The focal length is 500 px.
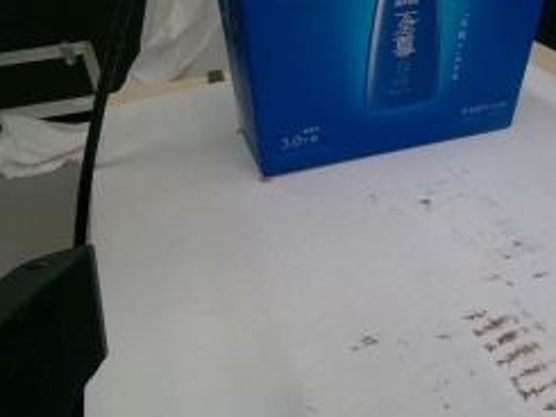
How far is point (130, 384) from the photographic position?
0.911 ft

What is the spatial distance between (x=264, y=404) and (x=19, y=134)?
1834mm

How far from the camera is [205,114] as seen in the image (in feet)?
1.79

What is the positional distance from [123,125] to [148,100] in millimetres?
62

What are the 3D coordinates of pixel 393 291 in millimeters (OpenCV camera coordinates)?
(75, 54, 314)

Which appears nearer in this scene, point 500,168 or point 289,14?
point 289,14

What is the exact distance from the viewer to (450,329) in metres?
0.28

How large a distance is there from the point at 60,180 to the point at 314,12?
5.172ft

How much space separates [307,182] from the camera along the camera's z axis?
0.42 metres

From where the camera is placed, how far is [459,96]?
0.43 metres

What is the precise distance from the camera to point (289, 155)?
42.3cm

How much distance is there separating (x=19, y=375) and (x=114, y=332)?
25.9 centimetres

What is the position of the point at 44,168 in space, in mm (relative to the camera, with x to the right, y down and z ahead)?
(-823, -138, 1779)

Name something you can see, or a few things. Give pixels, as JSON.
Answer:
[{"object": "cable", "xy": [96, 132]}]

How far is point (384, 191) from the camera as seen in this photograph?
15.79 inches

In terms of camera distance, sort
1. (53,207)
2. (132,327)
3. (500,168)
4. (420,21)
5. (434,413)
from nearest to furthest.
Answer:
1. (434,413)
2. (132,327)
3. (420,21)
4. (500,168)
5. (53,207)

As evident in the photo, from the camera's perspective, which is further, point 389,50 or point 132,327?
point 389,50

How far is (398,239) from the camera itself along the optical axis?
354 mm
